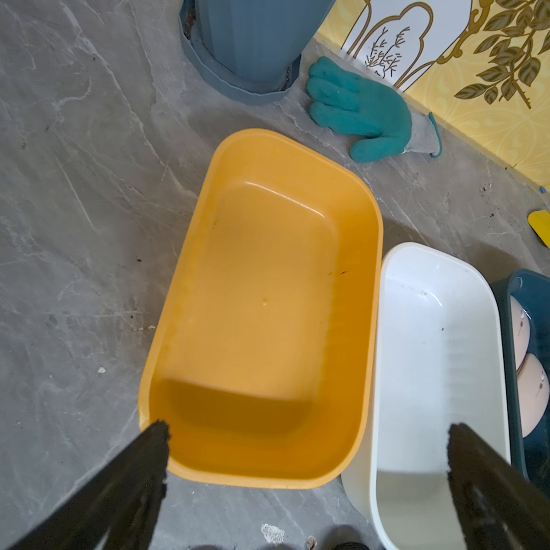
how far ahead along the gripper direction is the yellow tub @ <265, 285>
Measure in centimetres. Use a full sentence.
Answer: Along where the gripper points, the separation between its tips and the yellow tub @ <265, 285> is 19.1 centimetres.
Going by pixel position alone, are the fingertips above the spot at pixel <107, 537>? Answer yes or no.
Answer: Yes.
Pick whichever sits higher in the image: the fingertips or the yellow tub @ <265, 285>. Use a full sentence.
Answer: In the image, the yellow tub @ <265, 285> appears higher than the fingertips.
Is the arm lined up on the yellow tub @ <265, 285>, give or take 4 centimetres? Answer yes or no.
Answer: no
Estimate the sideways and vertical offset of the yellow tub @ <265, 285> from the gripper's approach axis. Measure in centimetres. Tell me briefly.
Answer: The gripper should go 3.6 centimetres left and 5.8 centimetres down.
